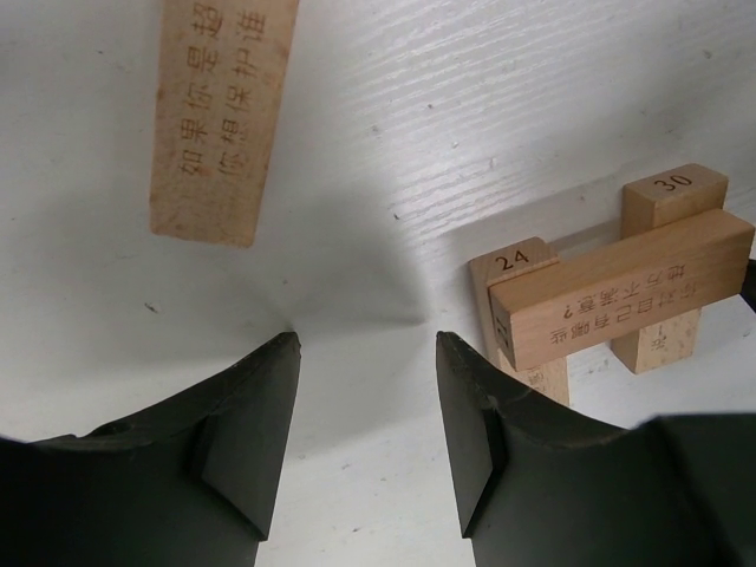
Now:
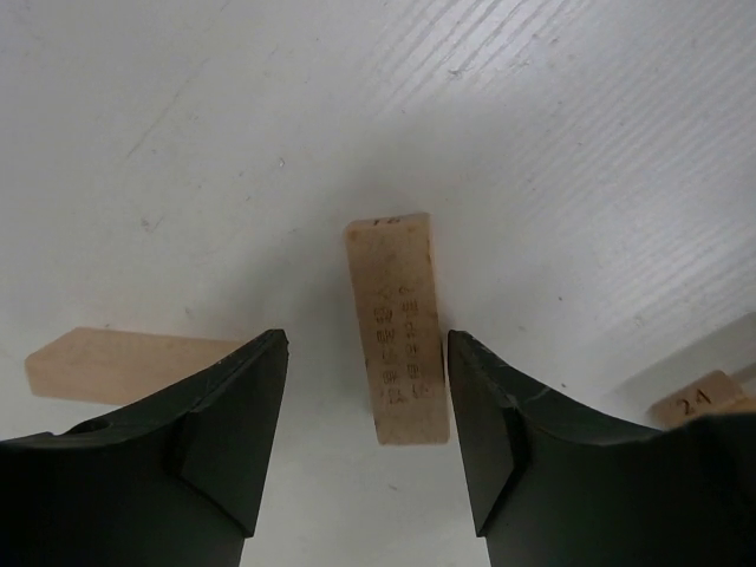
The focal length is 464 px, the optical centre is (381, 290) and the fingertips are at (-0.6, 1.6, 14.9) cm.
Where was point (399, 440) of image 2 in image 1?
[181, 231]
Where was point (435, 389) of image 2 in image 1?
[254, 167]
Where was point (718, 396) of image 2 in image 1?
[536, 257]
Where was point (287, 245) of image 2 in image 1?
out of view
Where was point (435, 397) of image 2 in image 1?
[250, 179]
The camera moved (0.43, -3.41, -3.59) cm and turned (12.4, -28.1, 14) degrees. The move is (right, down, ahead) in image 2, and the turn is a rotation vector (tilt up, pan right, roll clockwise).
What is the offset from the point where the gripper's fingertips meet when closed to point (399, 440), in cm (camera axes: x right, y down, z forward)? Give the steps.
In image 1: (181, 231)
Lens distortion: small
Without the rotation = (181, 231) rotated by (-12.4, 28.1, -14) degrees = (423, 353)
Shift in y = 353 - 440 = -87 px
Pixels from centre = 353 - 290 = 63 px
Depth = (focal length × move down - pixels from centre × move ahead) / shift = (464 × (-3.41) - 63 × (-3.59)) / (-87) = (-1582.24 - (-226.17)) / (-87) = -1356.07 / (-87) = 15.6 cm
Right of the camera = (x - centre x) × depth / focal length = (399 - 381) × 15.6 / 464 = 0.6 cm
Down from the camera = (y - centre y) × depth / focal length = (440 - 290) × 15.6 / 464 = 5.0 cm
From the fingertips = (right, down, depth) - fingertips = (0.6, 5.0, 15.6) - (-0.6, 1.6, 14.9) = (1.2, 3.4, 0.7) cm
Between the fingers? no
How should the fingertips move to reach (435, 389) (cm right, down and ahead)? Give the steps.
In image 1: (254, 167)
Lens distortion: small
Without the rotation = (254, 167) rotated by (-12.4, 28.1, -14) degrees = (473, 278)
Shift in y = 278 - 389 = -111 px
Pixels from centre = 278 - 290 = -12 px
Depth = (focal length × move down - pixels from centre × move ahead) / shift = (464 × (-3.41) - (-12) × (-3.59)) / (-111) = (-1582.24 - 43.08) / (-111) = -1625.32 / (-111) = 14.6 cm
Right of the camera = (x - centre x) × depth / focal length = (435 - 381) × 14.6 / 464 = 1.7 cm
Down from the camera = (y - centre y) × depth / focal length = (389 - 290) × 14.6 / 464 = 3.1 cm
From the fingertips = (right, down, depth) - fingertips = (1.7, 3.1, 14.6) - (-0.6, 1.6, 14.9) = (2.3, 1.5, -0.3) cm
Between the fingers? maybe
